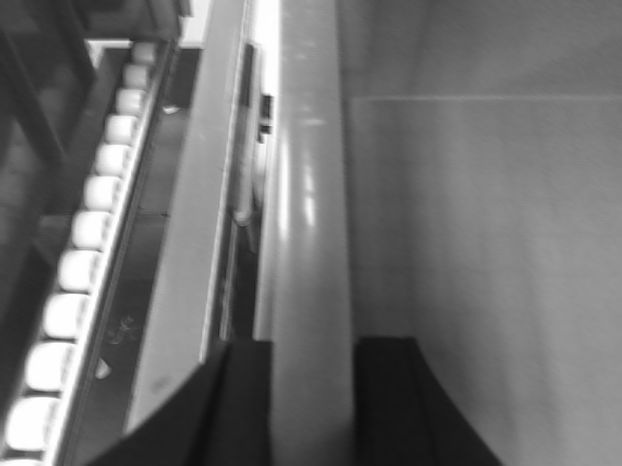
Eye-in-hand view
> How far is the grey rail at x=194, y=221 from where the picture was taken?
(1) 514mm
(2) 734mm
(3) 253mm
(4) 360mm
4
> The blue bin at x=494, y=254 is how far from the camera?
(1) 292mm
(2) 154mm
1
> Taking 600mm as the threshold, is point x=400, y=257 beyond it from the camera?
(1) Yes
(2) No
2
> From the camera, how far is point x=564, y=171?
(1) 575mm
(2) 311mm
2
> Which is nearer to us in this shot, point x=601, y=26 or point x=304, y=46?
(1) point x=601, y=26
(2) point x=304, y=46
2
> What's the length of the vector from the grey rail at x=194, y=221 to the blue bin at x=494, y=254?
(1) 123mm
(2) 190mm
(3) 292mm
2
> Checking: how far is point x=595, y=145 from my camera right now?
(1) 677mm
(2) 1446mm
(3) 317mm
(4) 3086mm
3
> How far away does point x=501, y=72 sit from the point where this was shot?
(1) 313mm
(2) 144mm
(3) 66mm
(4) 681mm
1
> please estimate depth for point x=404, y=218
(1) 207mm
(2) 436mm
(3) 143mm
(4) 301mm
4
